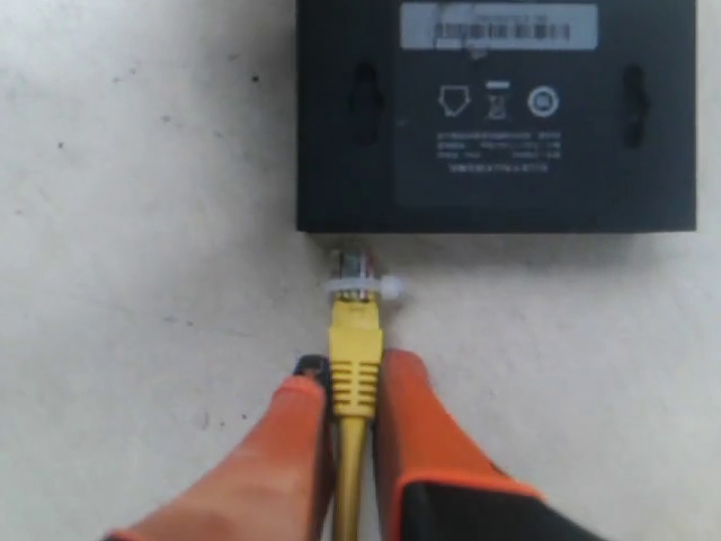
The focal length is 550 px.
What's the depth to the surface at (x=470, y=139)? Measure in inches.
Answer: about 4.4 in
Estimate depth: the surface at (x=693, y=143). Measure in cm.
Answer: about 11.4 cm
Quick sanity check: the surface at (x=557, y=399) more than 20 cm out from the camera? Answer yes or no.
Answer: no
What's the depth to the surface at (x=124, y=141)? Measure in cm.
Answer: about 13.3 cm
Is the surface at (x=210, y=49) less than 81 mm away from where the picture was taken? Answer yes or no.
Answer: no
